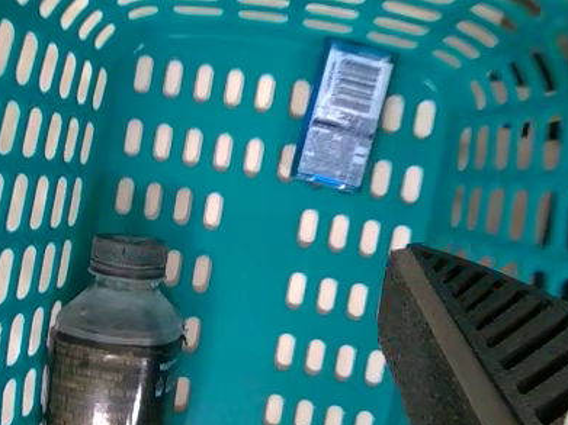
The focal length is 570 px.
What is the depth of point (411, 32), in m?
0.28
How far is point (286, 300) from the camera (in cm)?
33.4
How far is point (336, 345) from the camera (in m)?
0.33
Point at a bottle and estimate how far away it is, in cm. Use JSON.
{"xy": [119, 329], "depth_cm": 27.7}
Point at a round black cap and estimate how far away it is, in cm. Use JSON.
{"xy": [119, 256], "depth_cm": 28.5}
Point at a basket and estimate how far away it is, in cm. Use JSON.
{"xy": [16, 64], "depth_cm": 23.3}
